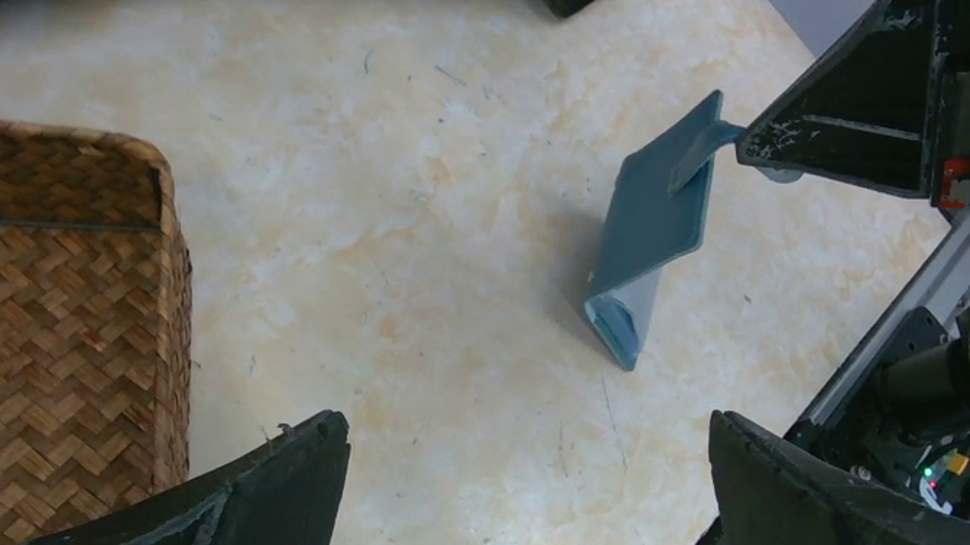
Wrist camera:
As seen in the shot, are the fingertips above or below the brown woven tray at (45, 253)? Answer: Below
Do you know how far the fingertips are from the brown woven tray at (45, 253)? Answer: Roughly 27.0 centimeters
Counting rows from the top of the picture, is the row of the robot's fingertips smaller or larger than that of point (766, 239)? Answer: Larger
